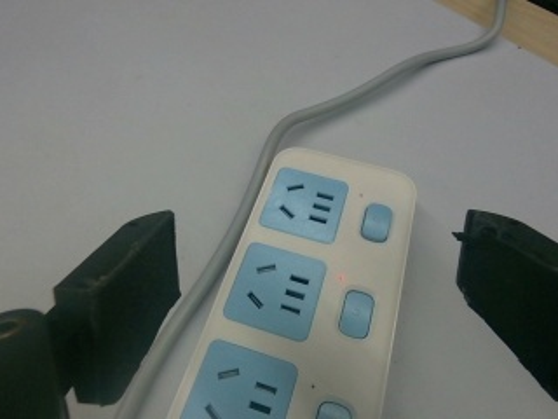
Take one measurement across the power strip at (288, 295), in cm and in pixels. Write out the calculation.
True span ≈ 6.8 cm
Endpoints: (223, 279), (394, 322)
Span in pixels = √((394 − 223)² + (322 − 279)²) = 176 px
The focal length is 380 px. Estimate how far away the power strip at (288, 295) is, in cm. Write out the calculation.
Distance = focal length × true span ÷ span in pixels = 380 × 6.8 ÷ 176 = 14.7 cm
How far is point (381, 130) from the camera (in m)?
0.232
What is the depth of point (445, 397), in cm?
15.6
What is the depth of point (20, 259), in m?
0.189
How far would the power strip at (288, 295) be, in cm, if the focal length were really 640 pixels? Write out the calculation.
Distance = focal length × true span ÷ span in pixels = 640 × 6.8 ÷ 176 = 24.7 cm
